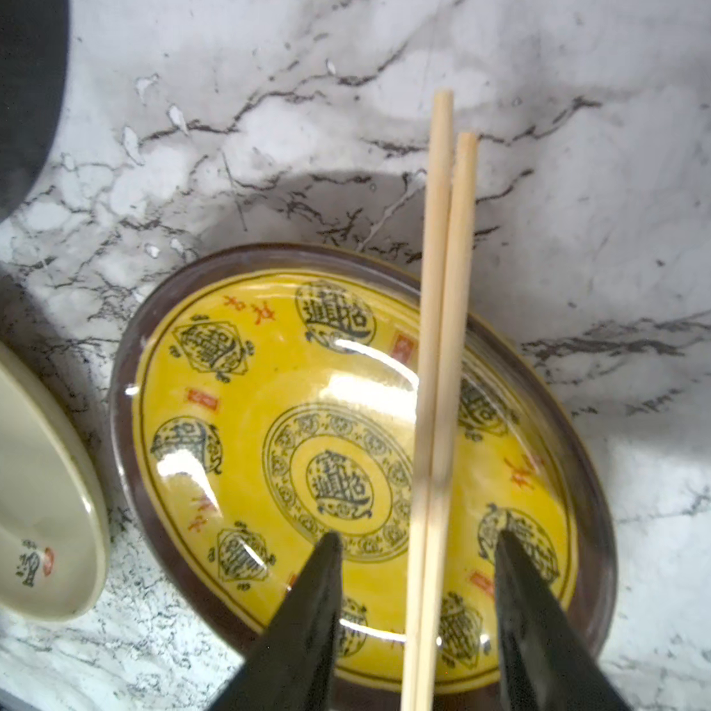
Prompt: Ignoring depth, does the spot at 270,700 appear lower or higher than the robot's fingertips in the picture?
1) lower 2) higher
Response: 1)

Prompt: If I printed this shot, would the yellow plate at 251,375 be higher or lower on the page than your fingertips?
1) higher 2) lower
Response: 1)

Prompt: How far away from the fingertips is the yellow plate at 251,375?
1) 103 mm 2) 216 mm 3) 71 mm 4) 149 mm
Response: 3)

